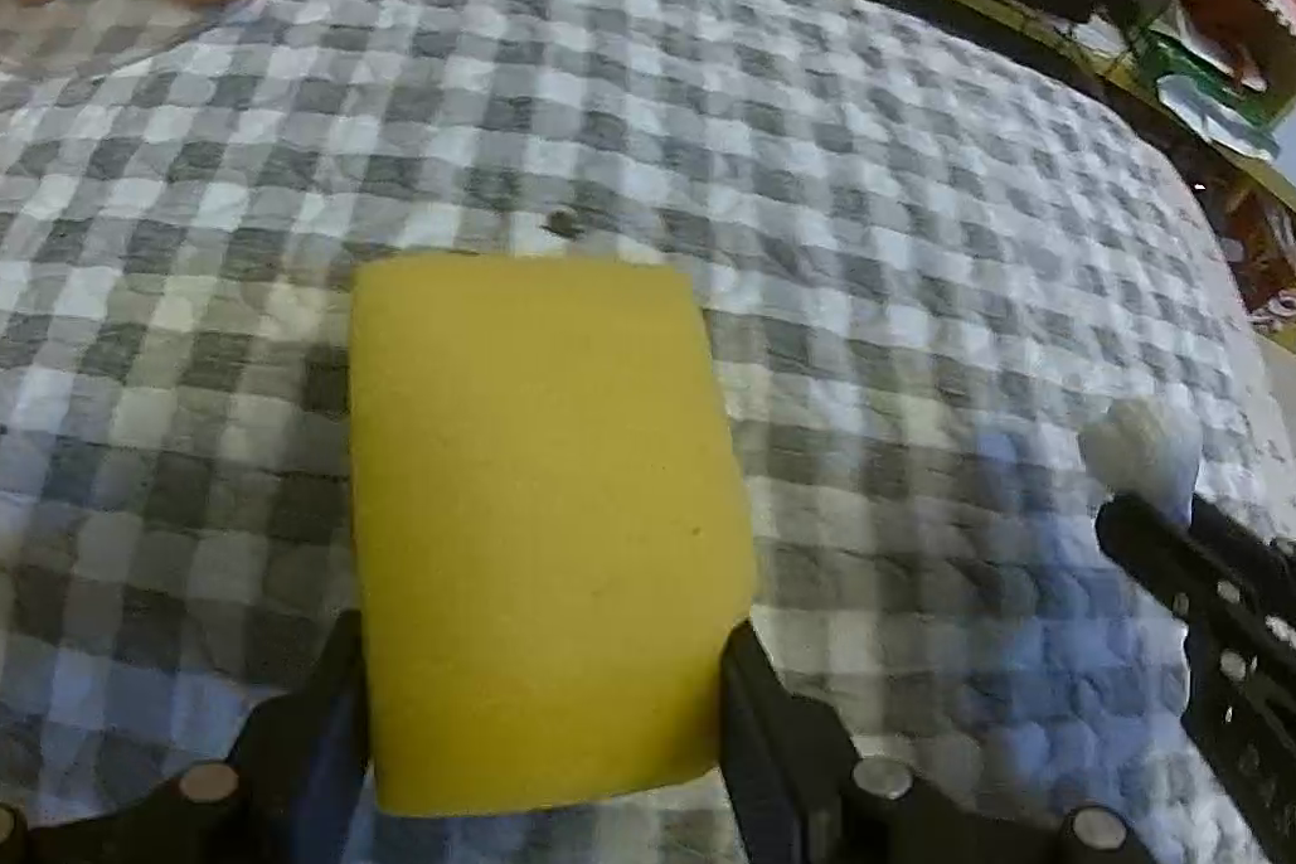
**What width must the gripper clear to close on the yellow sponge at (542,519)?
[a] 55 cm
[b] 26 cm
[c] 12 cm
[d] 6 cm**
d

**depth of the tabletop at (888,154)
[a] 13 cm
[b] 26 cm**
b

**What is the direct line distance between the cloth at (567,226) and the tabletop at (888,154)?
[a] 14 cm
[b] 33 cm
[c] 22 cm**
a

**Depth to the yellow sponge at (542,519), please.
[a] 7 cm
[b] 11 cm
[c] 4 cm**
b

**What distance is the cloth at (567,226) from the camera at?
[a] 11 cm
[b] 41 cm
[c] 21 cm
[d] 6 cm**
c

